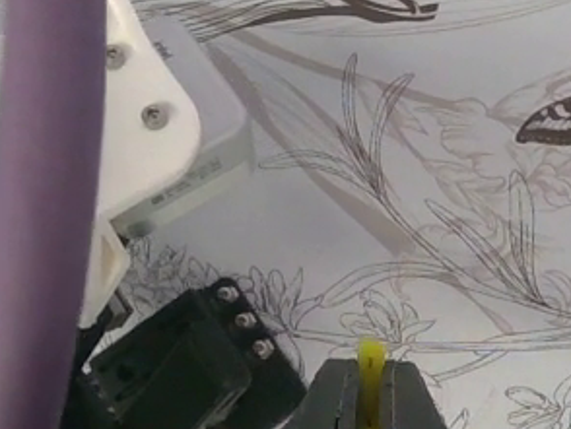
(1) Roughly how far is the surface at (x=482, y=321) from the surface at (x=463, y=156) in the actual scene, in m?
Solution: The estimated distance from the surface at (x=463, y=156) to the surface at (x=482, y=321) is 0.078m.
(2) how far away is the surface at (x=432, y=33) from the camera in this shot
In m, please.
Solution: The depth of the surface at (x=432, y=33) is 0.375m.
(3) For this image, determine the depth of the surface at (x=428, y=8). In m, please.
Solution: The distance between the lens and the surface at (x=428, y=8) is 0.380m.
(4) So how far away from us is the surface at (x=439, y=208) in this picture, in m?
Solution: The distance between the camera and the surface at (x=439, y=208) comes out to 0.342m.
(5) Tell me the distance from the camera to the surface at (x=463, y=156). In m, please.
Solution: The surface at (x=463, y=156) is at a depth of 0.348m.
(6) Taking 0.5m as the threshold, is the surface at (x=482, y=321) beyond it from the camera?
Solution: No
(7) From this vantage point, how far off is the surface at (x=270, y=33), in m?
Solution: Along the camera's viewing axis, the surface at (x=270, y=33) is 0.399m out.
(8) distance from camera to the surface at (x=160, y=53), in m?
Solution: The distance from the camera to the surface at (x=160, y=53) is 0.191m.
